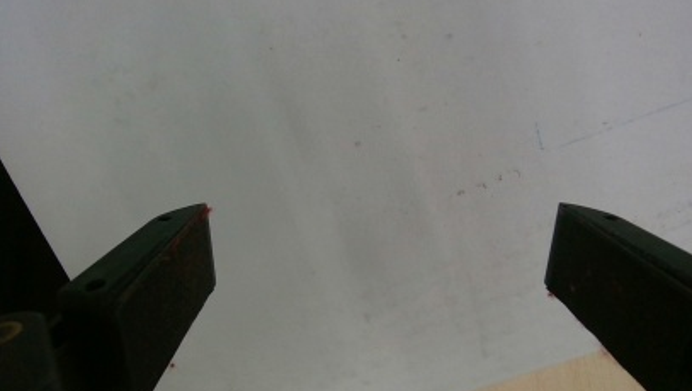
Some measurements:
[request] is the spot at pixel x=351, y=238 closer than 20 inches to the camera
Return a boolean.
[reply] True
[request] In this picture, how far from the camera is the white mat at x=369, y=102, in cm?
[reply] About 19.2 centimeters.
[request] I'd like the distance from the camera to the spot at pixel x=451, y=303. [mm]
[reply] About 224 millimeters.
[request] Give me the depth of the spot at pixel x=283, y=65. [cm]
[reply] About 18.8 centimeters.
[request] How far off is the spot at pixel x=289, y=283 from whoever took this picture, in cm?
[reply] About 22.3 centimeters.
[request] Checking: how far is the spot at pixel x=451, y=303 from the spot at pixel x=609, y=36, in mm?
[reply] About 166 millimeters.
